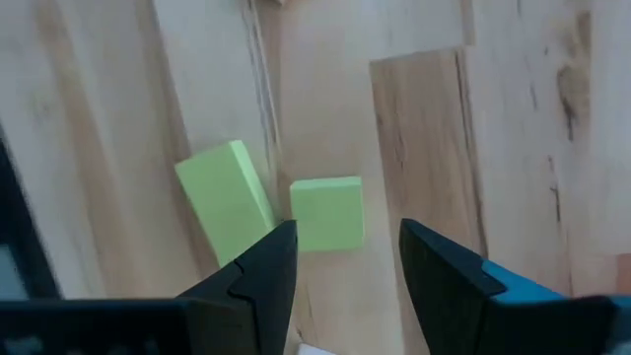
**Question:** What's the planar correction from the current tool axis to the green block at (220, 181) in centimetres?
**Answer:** Go 5.6 cm left and 0.4 cm up.

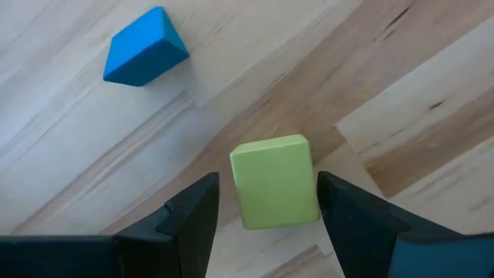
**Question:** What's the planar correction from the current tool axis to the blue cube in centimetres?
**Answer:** Go 4.9 cm left and 5.5 cm up.

